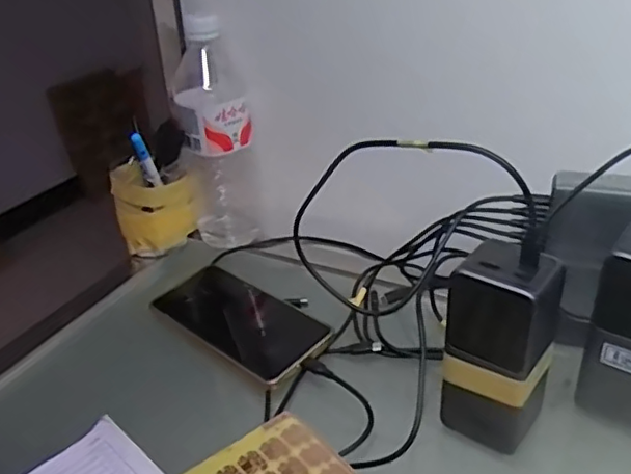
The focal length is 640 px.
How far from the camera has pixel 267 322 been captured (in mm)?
676

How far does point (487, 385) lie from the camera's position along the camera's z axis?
0.392 metres

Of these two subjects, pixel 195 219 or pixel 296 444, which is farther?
pixel 195 219

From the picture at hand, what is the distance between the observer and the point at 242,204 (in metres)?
0.629

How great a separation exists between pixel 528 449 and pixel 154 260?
0.370 meters

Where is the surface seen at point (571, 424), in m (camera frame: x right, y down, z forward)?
(0.196, 0.144, 0.488)

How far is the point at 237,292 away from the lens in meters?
0.704

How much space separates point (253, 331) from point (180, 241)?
0.153 m

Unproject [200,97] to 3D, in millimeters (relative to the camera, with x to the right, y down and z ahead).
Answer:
(-102, -124, 566)

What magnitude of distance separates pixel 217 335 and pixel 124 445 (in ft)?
0.867

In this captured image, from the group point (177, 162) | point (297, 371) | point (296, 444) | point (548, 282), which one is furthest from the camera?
point (177, 162)

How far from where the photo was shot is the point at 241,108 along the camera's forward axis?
57.2cm

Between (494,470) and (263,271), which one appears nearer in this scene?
(494,470)

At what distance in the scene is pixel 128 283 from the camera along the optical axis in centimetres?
58.0

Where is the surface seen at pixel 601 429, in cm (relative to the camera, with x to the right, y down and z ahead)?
(22.0, 14.8, 49.0)

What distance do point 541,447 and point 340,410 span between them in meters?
0.158

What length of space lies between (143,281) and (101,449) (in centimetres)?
19.2

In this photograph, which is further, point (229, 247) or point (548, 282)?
point (229, 247)

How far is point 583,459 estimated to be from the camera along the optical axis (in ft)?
1.615

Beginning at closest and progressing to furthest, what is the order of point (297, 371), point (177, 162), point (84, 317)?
point (297, 371) → point (84, 317) → point (177, 162)

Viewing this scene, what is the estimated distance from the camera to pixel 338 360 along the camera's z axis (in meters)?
0.498

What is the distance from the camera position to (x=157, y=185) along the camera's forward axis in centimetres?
58.1

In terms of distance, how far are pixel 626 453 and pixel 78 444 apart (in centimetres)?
40.3
